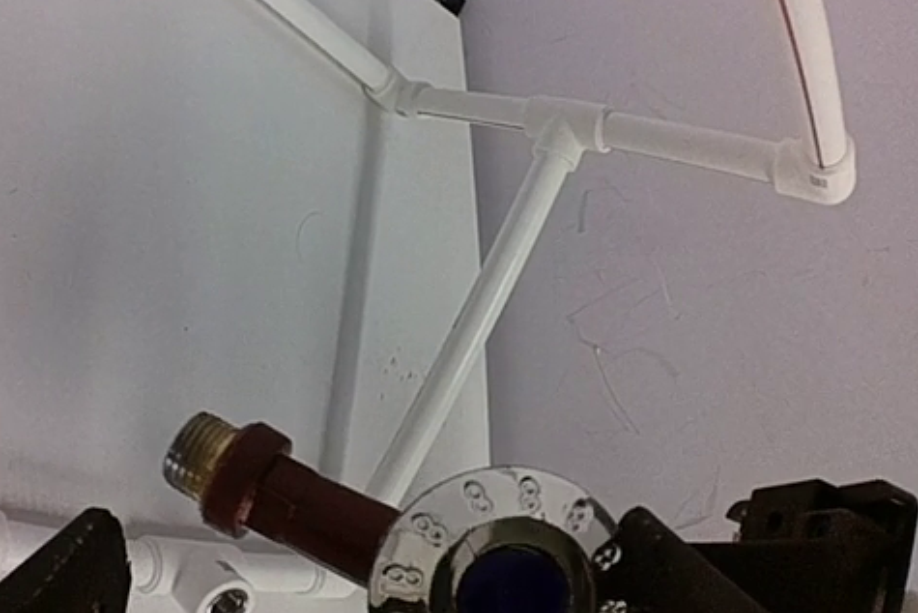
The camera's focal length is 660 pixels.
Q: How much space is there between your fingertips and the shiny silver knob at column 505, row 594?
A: around 2.2 centimetres
